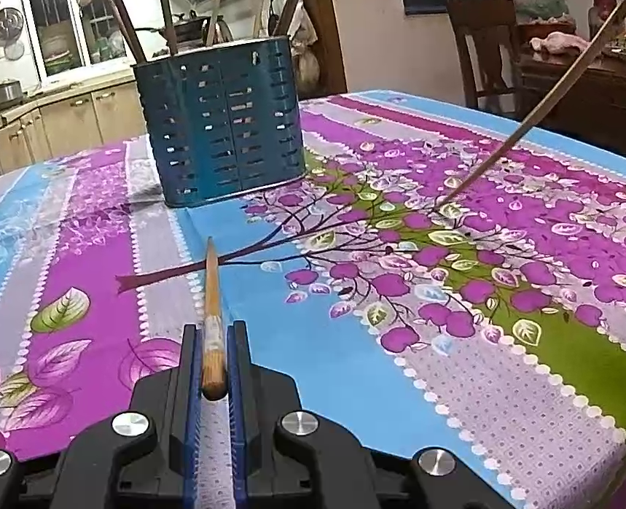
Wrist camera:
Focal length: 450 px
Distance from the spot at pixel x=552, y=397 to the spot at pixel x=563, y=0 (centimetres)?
About 236.1 centimetres apart.

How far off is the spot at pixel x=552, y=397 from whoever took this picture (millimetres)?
Estimated at 174 millimetres.

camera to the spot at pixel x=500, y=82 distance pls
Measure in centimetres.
Looks like 194.5 centimetres.

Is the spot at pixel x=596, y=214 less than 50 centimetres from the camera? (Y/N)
Y

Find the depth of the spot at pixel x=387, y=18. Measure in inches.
Somewhere near 64.8 inches.

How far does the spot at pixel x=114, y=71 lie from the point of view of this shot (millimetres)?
Looks like 2863 millimetres.

